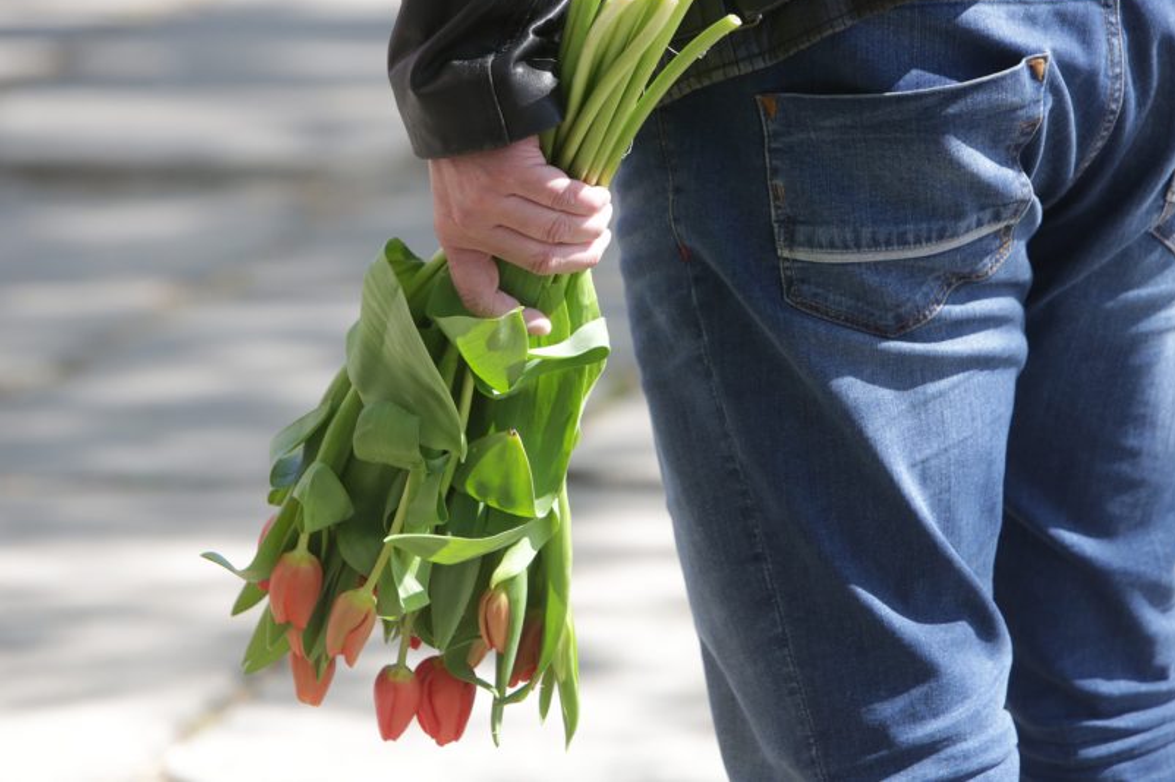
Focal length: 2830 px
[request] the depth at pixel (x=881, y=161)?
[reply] 1.46 metres
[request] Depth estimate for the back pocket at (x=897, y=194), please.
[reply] 1.46 metres
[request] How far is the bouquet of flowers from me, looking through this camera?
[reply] 1.53 metres
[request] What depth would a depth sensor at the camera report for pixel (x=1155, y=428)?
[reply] 1.65 metres
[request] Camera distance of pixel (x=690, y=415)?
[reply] 1.54 metres
